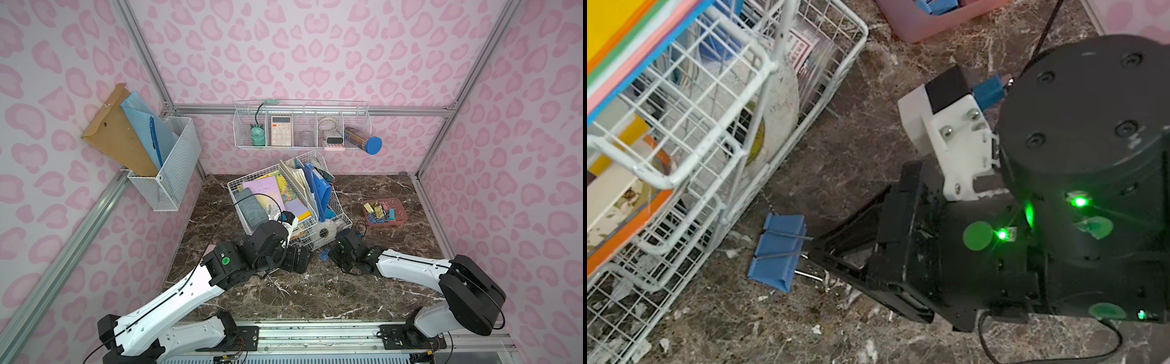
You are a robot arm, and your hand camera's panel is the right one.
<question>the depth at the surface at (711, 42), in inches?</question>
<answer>6.9 inches or so.</answer>
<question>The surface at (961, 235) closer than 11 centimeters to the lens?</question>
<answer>nope</answer>
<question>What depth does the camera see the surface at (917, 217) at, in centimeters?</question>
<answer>Around 25.1 centimeters.</answer>
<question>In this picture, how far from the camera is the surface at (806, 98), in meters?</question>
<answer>0.375 meters.</answer>
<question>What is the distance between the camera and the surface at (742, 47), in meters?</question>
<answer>About 0.180 meters.</answer>
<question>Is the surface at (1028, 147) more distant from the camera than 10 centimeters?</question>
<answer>yep</answer>
